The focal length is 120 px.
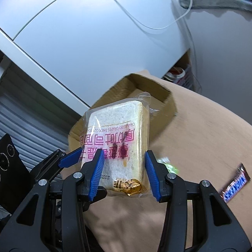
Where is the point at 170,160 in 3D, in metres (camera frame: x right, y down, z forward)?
(0.086, 0.067, 0.214)

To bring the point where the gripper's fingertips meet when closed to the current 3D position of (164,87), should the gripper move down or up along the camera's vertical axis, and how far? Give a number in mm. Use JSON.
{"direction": "up", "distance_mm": 109}

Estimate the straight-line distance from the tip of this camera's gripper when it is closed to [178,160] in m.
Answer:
0.13

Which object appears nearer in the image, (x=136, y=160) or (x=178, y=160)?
(x=136, y=160)

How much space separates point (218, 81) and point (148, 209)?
0.76 m

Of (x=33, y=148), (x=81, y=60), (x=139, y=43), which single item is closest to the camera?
(x=81, y=60)

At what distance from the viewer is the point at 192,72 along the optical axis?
2.191ft

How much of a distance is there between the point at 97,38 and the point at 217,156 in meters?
0.43

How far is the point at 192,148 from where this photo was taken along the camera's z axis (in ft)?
0.66

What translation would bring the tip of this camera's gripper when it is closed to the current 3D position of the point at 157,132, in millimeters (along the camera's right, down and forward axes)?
(68, -18, 115)

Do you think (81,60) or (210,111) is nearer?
(210,111)

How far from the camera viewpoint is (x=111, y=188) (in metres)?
0.11

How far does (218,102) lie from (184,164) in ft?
2.57

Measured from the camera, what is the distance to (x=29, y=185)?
0.12 meters

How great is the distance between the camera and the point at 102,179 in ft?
0.38

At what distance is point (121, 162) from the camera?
11.4 centimetres

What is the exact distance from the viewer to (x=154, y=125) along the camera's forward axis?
0.725 feet

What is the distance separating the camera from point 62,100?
0.33 metres

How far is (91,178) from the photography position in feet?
0.25

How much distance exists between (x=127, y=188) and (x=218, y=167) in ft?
0.56

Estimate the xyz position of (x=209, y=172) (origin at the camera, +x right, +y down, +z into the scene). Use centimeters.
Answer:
(14.8, 8.3, 16.1)

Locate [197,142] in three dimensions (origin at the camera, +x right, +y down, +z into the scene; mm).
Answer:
(137, 33, 199)

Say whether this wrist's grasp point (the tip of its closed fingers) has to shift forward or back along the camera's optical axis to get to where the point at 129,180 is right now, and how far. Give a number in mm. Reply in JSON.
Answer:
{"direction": "back", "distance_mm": 27}

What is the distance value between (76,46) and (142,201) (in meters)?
0.43

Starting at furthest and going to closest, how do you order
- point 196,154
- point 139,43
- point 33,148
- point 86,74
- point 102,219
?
point 33,148 > point 139,43 > point 86,74 > point 102,219 > point 196,154

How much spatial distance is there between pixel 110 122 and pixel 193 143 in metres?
0.17

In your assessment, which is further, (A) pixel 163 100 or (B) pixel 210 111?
(A) pixel 163 100
